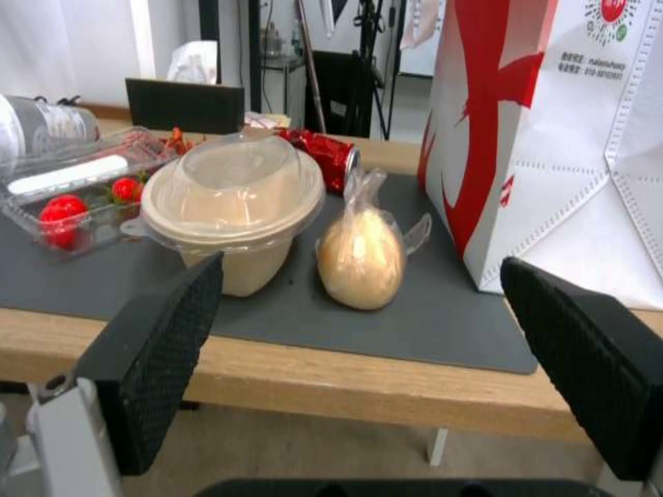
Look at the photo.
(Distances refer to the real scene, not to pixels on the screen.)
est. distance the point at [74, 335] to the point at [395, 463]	1017 millimetres
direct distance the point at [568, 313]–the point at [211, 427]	1208 millimetres
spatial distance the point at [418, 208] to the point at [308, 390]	318 millimetres
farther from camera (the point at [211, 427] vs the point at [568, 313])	the point at [211, 427]
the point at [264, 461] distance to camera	1039 millimetres
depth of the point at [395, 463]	1064 millimetres
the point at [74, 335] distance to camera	249 millimetres
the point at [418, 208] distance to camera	485 millimetres
